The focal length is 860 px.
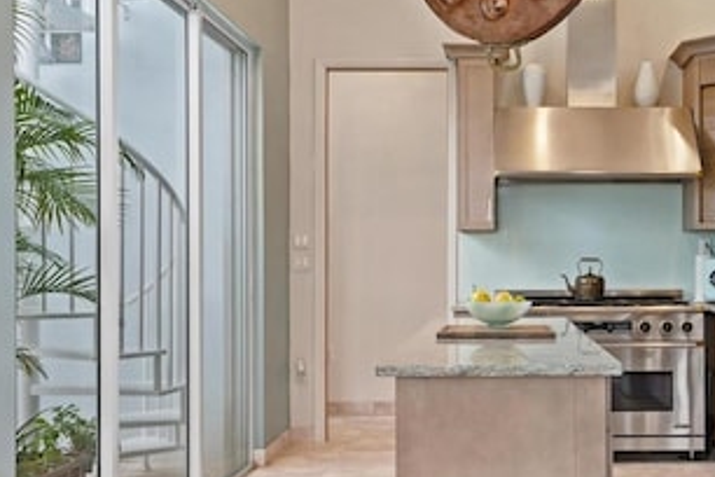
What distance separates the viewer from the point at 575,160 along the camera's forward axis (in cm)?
484

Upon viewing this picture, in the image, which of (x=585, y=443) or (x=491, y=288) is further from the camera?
(x=491, y=288)

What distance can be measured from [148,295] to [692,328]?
9.41ft

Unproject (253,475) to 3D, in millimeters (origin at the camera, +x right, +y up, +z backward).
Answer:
(-537, -1273, -4753)

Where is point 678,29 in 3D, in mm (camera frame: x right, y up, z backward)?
(2035, 1336, -5237)

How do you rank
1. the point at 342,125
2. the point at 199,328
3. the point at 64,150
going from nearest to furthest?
the point at 64,150
the point at 199,328
the point at 342,125

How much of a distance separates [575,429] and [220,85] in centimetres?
320

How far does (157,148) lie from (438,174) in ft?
8.50

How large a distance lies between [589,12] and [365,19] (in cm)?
142

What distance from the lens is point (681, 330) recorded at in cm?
462

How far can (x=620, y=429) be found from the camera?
15.3ft

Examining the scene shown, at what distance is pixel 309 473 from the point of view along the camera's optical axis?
15.6 ft

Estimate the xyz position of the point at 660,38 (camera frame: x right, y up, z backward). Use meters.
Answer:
(1.92, 1.28, -5.27)

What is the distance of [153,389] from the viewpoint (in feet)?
12.6

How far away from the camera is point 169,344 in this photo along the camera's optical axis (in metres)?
4.00

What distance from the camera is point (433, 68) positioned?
17.9ft

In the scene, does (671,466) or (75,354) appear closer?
(75,354)

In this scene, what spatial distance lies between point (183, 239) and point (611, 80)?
262 centimetres

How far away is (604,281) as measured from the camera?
520cm

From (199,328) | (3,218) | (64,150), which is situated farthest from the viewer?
(199,328)

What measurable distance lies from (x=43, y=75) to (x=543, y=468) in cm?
208

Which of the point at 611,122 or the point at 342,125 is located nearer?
the point at 611,122

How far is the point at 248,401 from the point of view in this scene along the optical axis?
16.0ft
